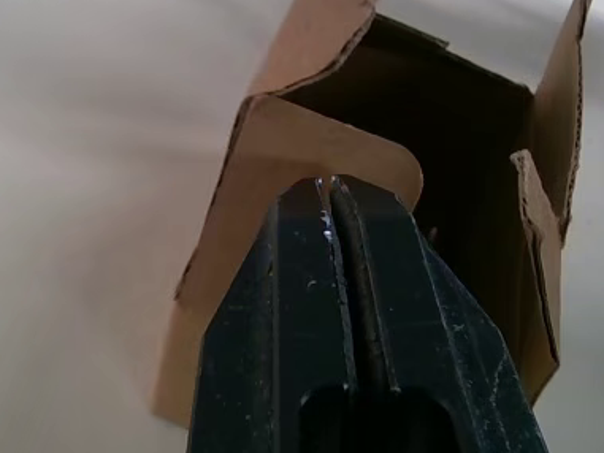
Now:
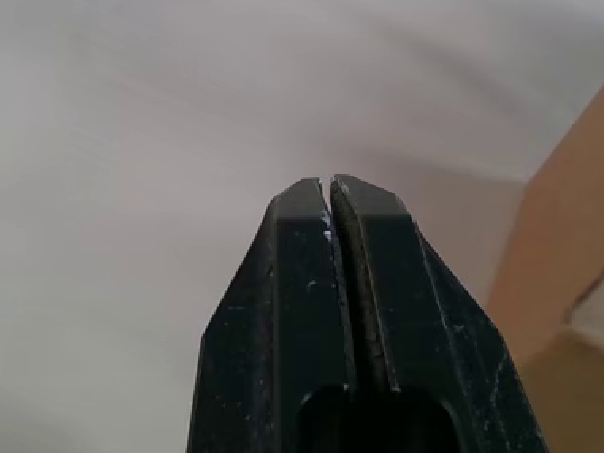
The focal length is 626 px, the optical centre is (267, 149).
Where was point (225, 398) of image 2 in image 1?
on the gripper
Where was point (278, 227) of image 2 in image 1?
on the gripper
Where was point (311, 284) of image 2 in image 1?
on the gripper
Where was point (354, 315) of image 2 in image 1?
on the gripper
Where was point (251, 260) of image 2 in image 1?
on the gripper
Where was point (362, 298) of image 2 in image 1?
on the gripper
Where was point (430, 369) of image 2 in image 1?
on the gripper
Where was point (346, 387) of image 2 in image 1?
on the gripper
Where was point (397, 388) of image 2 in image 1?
on the gripper
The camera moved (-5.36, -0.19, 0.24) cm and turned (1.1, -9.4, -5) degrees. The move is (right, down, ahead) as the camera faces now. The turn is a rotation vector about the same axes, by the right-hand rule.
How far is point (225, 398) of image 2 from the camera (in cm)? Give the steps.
In image 1: it moves with the camera, so can't triangulate
Estimated depth ≈ 5.8 cm
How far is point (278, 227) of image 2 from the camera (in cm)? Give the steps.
In image 1: it moves with the camera, so can't triangulate
Estimated depth ≈ 7.2 cm
